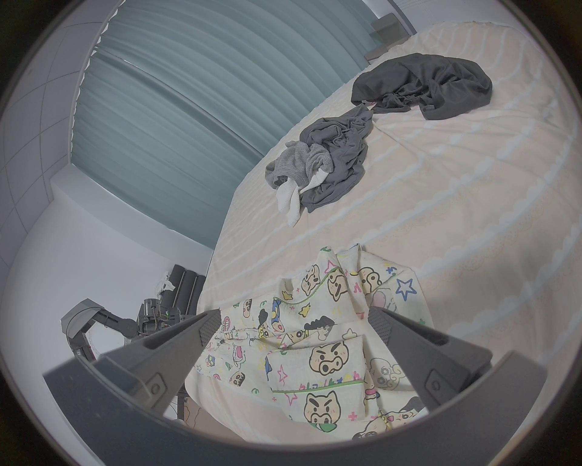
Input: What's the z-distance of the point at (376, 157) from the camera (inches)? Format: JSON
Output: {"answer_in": 11}
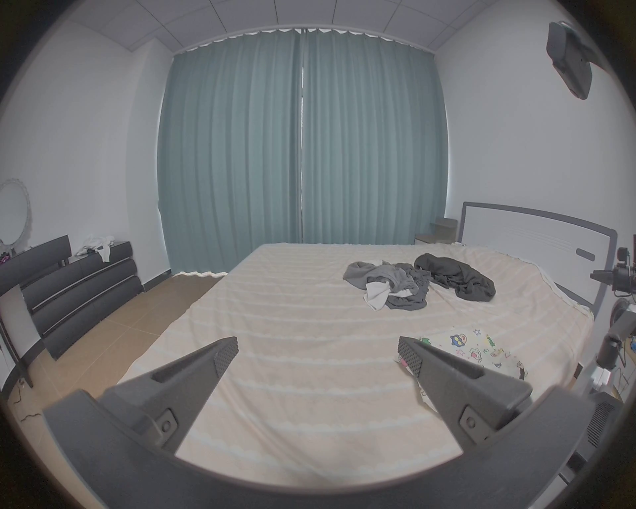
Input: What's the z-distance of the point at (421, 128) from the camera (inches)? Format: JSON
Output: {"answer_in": 57}
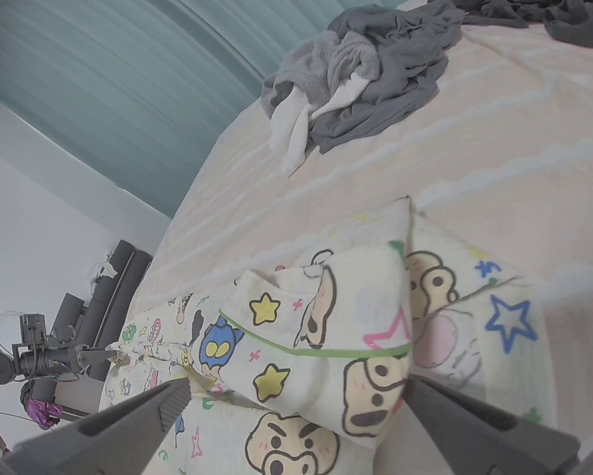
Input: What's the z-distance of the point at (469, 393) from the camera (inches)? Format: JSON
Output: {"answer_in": 3}
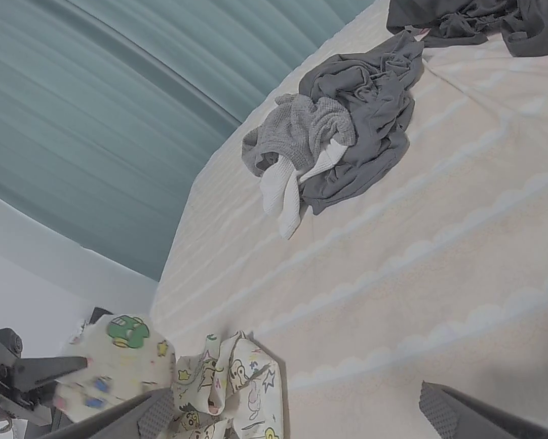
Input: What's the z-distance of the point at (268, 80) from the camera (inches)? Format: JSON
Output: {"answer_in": 53}
